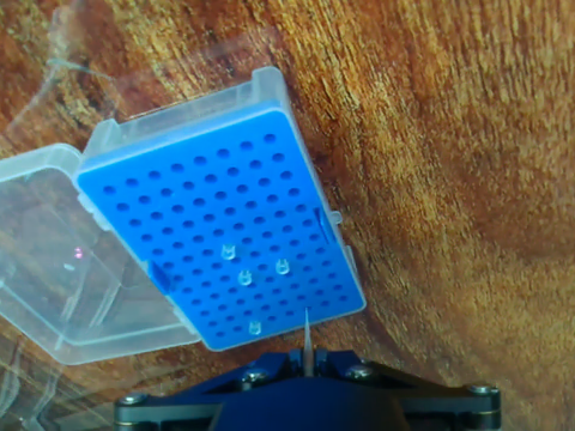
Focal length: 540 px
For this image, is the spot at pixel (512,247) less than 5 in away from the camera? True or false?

False

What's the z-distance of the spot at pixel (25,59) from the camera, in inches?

Roughly 8.0 in

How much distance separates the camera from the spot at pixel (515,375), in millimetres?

Roughly 376 mm

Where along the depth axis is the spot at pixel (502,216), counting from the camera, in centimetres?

Roughly 27.2 cm

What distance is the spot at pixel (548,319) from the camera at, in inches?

Roughly 13.1 in

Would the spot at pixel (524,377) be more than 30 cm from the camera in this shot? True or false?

True

